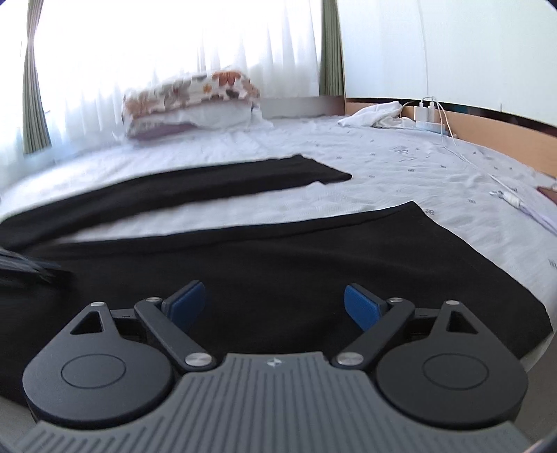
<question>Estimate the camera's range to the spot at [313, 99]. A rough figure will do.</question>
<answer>Roughly 1.70 meters from the viewpoint.</answer>
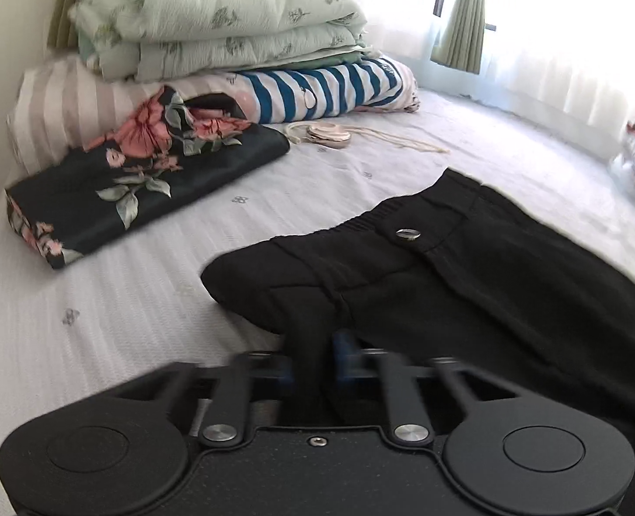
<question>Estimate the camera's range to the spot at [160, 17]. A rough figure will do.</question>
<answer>Roughly 0.24 meters from the viewpoint.</answer>
